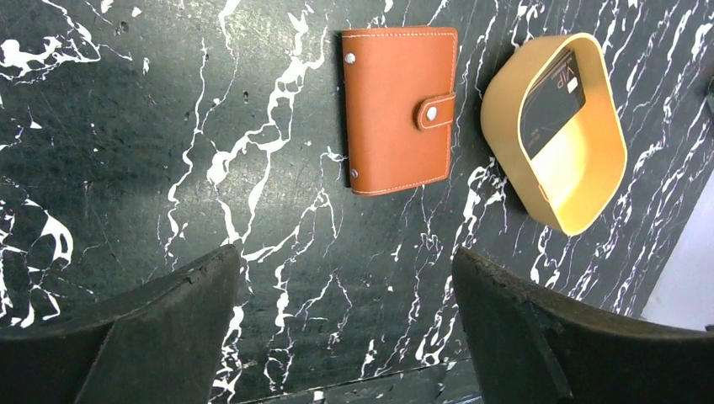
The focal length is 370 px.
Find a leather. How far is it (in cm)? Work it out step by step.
Position in the image: (400, 73)
Edges: (399, 28), (406, 188)
Size in the image = √((406 − 399)² + (188 − 28)²) = 160 px
Real size ≈ 10.4 cm
Depth = focal length × real size / size in the image = 370 × 10.4 / 160 = 24.1 cm
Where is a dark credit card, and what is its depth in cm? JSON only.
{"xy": [556, 96], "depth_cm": 29.5}
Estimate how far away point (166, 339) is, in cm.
8.8
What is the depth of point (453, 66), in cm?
24.5
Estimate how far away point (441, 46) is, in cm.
23.3
